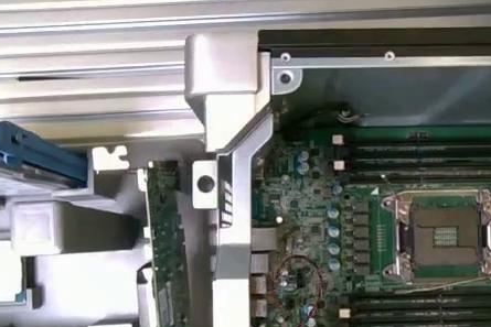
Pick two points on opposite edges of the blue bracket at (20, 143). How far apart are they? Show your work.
Real span: about 2.3 cm
Opposite edges: (12, 167), (25, 130)
Span in pixels = sqrt((25 - 12)^2 + (167 - 130)^2) = 39 px
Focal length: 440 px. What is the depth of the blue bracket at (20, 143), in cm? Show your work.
Depth = focal length * real span / span in pixels = 440 * 2.3 / 39 = 25.9 cm
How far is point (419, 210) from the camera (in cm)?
35.4
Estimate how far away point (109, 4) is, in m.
0.382
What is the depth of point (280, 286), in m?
0.353
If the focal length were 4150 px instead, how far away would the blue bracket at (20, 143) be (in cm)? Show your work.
Depth = focal length * real span / span in pixels = 4150 * 2.3 / 39 = 244.7 cm
